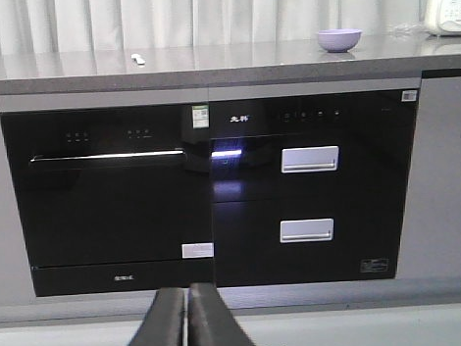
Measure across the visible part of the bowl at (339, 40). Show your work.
Actual size ≈ 12.0 cm
Edge pixels: (318, 40), (358, 40)
Size in pixels = 358 − 318 = 40 px
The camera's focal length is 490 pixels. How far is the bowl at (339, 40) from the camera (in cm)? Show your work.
Distance from the camera = focal length × actual size / size in pixels = 490 × 12.0 / 40 = 147.0 cm
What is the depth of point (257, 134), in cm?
137.2
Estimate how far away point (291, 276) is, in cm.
156.5
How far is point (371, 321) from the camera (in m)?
1.562
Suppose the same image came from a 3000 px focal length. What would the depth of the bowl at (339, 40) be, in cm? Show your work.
Distance from the camera = focal length × actual size / size in pixels = 3000 × 12.0 / 40 = 900.0 cm
